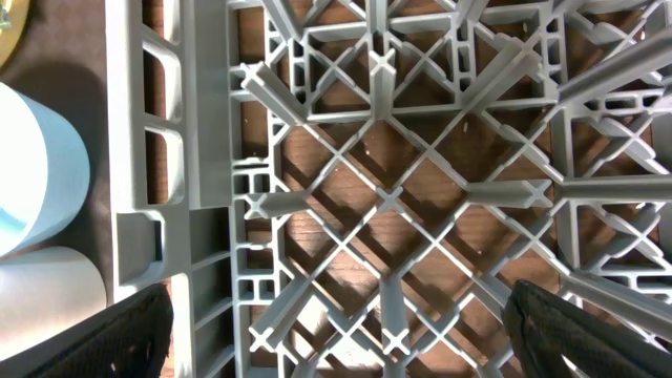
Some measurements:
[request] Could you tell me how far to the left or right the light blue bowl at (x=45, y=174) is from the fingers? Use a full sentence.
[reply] The off-center distance of the light blue bowl at (x=45, y=174) from the gripper centerline is 17.2 centimeters left.
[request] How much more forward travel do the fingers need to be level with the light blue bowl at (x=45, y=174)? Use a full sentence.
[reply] The approach-axis offset between the TCP and the light blue bowl at (x=45, y=174) is 11.3 centimeters.
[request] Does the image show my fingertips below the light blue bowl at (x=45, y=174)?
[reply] Yes.
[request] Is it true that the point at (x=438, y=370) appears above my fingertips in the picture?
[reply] No.
